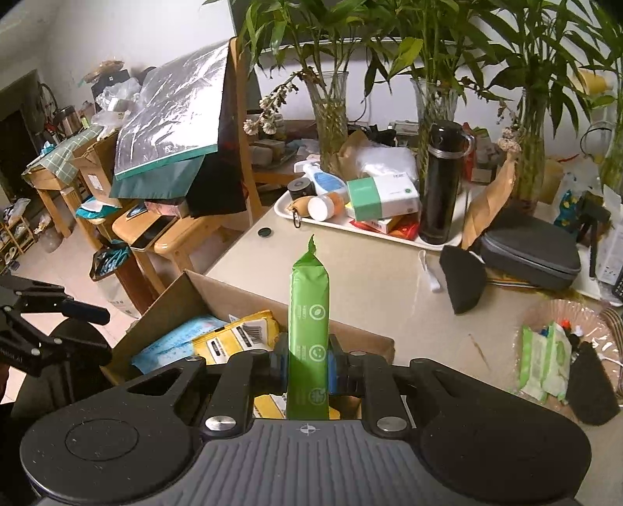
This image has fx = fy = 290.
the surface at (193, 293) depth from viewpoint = 352 millimeters.
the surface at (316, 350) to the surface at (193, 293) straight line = 280 millimeters.
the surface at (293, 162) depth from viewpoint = 1075 millimeters.
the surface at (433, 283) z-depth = 474 millimeters.
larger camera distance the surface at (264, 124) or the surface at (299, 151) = The surface at (299, 151).
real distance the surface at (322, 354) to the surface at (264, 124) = 491 millimeters.
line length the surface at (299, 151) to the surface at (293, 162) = 103 millimeters.
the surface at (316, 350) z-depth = 115 millimeters.
